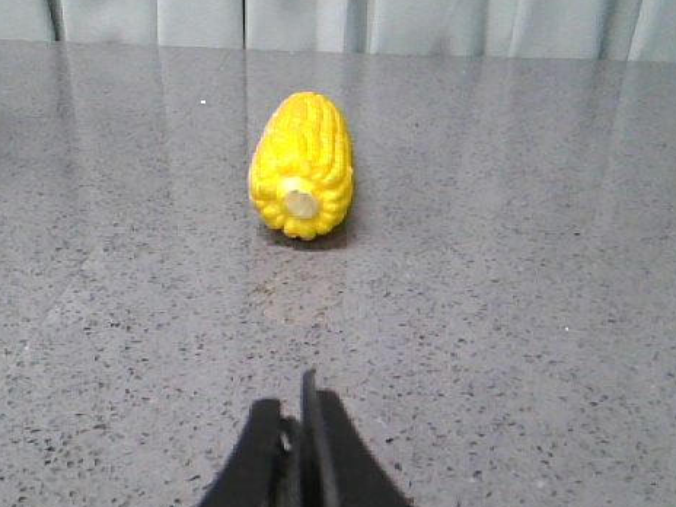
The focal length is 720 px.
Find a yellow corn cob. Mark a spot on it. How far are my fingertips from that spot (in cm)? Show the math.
Where the fingertips would meet: at (302, 450), depth ≈ 11.7 cm
Yellow corn cob: at (299, 177), depth ≈ 33.0 cm
Forward = object depth − fingertip depth = 33.0 − 11.7 = 21.3 cm
Right of the fingertips ≈ 0.4 cm
Down from the fingertips ≈ -6.7 cm
Total distance = √(forward² + right² + down²) = √(21.3² + 0.4² + (-6.7)²) = 22.3 cm
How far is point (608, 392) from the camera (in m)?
0.25
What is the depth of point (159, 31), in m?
0.74
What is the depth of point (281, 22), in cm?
72.9
